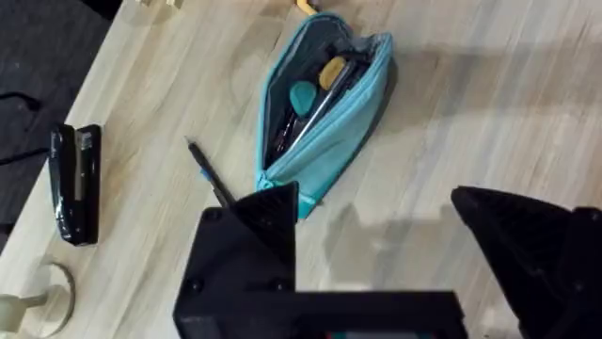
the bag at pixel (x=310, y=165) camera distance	35.3 centimetres
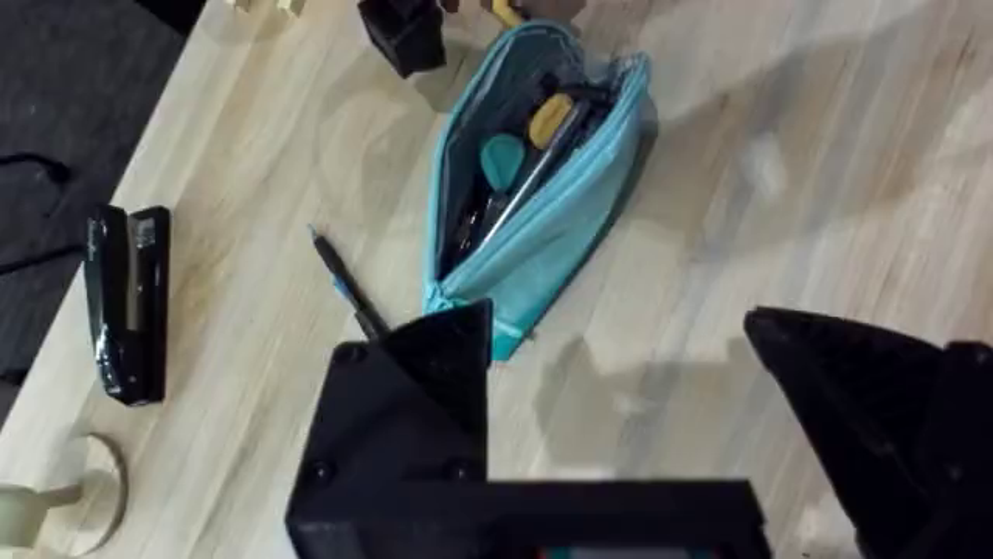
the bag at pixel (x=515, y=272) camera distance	35.7 centimetres
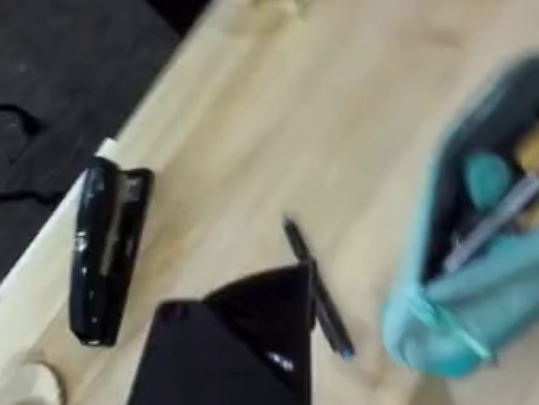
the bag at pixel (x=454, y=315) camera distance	38.2 centimetres
